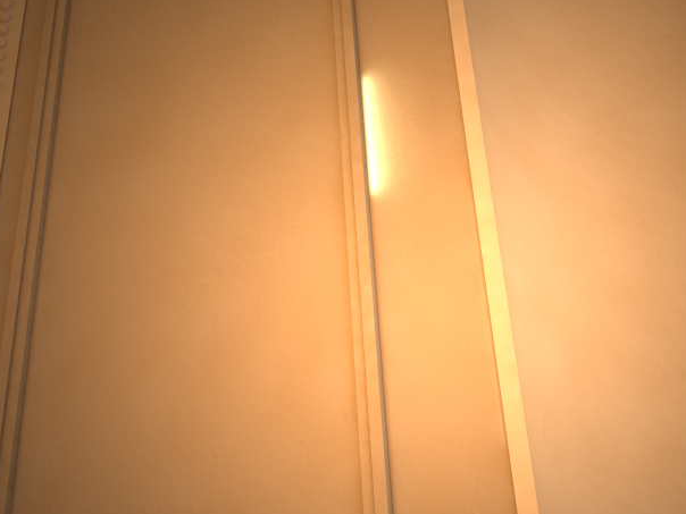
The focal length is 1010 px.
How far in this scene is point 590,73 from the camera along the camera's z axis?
2.00 meters

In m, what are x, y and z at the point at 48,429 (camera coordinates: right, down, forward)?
(-0.50, 0.29, 1.74)

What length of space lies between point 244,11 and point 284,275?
66 cm

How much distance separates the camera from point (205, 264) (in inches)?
71.3

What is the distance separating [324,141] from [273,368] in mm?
444

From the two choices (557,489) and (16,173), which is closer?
(557,489)

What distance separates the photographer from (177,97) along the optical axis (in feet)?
6.73

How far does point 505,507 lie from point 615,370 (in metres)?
0.38

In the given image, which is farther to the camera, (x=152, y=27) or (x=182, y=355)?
(x=152, y=27)

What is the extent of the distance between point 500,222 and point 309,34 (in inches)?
25.0

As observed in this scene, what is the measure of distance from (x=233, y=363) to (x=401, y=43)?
2.18 ft

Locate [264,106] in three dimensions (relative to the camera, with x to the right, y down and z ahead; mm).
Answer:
(-148, -287, 1951)

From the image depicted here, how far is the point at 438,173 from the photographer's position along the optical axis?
5.53 feet

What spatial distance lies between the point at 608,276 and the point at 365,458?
0.56 m

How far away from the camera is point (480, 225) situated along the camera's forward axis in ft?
5.21

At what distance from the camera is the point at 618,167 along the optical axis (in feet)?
6.16

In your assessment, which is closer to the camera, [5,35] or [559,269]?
[559,269]

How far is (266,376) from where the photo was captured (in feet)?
5.40

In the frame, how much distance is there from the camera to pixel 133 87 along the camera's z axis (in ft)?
6.91

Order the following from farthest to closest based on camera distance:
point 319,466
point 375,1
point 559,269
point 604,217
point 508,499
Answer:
point 375,1
point 604,217
point 559,269
point 319,466
point 508,499

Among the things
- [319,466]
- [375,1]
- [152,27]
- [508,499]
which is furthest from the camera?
[152,27]

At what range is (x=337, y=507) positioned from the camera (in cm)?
148

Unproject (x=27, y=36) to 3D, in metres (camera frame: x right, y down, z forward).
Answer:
(-0.68, -0.48, 2.28)
